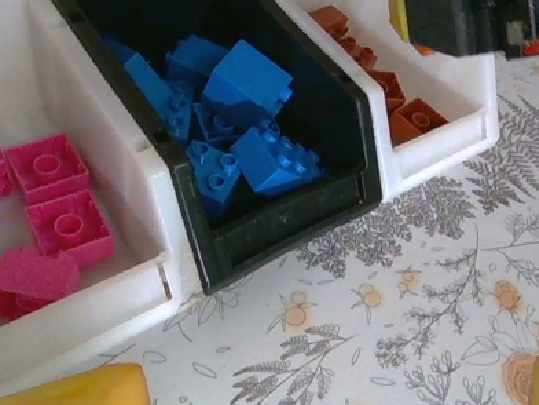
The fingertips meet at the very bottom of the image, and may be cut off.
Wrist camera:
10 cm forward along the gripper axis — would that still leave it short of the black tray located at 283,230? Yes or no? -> Yes.
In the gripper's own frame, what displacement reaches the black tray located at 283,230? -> Left: 2.6 cm / down: 7.0 cm / forward: 17.3 cm.
